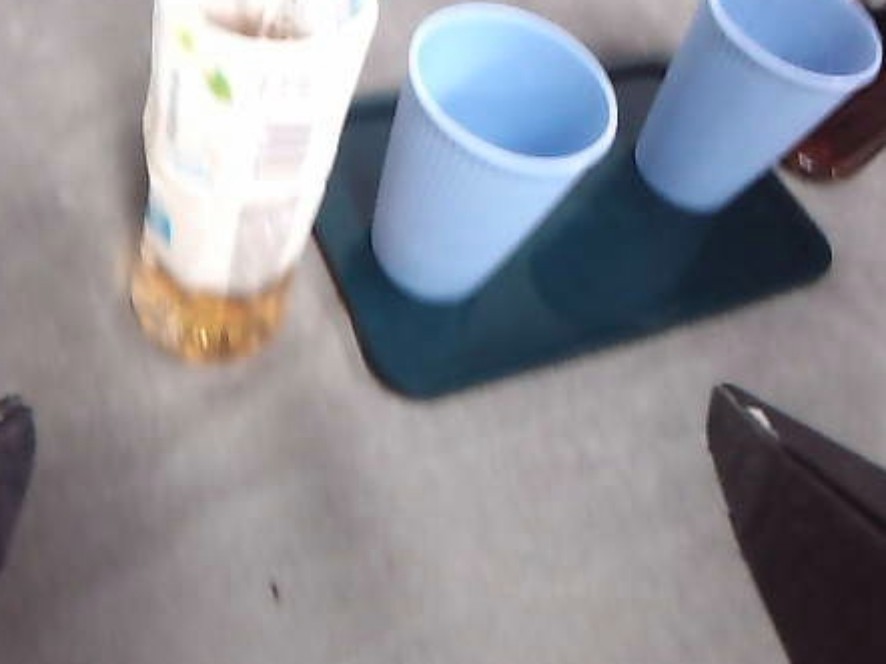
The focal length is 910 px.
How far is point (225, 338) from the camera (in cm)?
34.6
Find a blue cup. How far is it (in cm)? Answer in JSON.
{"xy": [508, 105], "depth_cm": 38.8}
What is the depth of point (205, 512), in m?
0.328
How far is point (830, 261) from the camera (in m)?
0.475
